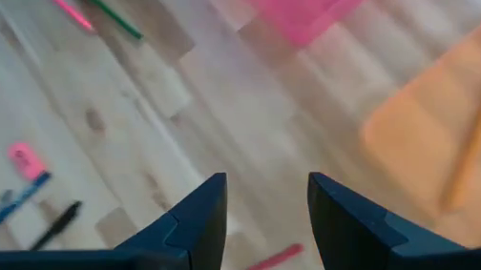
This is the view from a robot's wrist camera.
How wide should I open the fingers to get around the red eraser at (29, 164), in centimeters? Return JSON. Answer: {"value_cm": 2.8}
